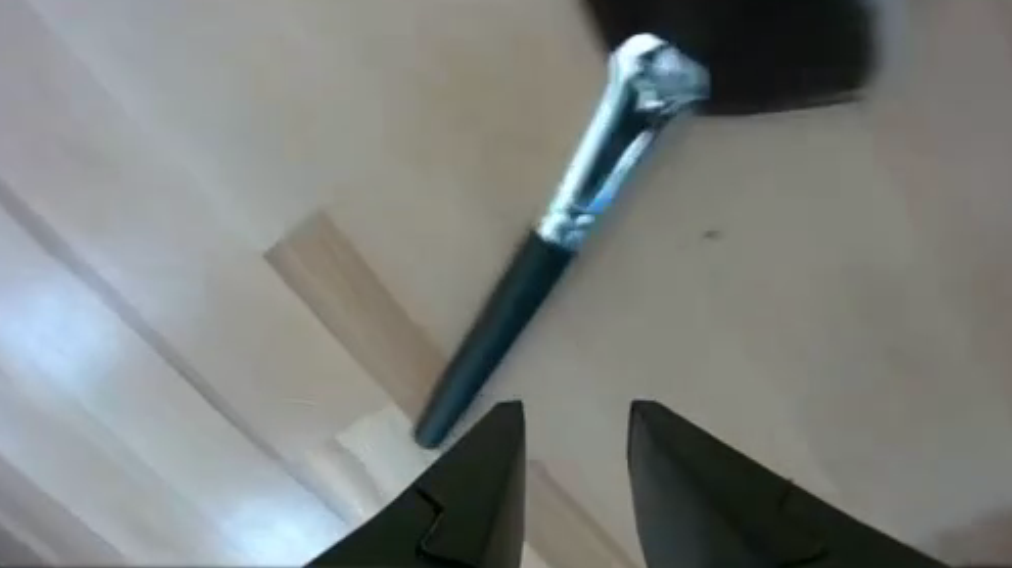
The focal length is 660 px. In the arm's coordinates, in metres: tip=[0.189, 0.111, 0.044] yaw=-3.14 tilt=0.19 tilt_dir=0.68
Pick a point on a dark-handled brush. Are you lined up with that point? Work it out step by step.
Dark-handled brush: pixel (534, 272)
Going straight down, the gripper lands at: (598, 269)
Gap right in the image ≈ -0.016 m
Gap up in the image ≈ 0.000 m
Image right, in the arm's axes = (cos(yaw), sin(yaw)) = (cos(-3.14), sin(-3.14)) = (-1.000, -0.002)
Image up, in the arm's axes = (-sin(yaw), cos(yaw)) = (0.002, -1.000)
Move = gap right * image right + gap up * image up = -0.016 * (-1.000, -0.002) + 0.000 * (0.002, -1.000) = (0.016, 0.000) m
Target = tip + move = (0.189, 0.111) + (0.016, 0.000) = (0.205, 0.111) m
Length of the move = sqrt(0.016^2 + 0.000^2) = 0.016 m
Lined up (within 0.02 m)? 0.016 < 0.02, so yes
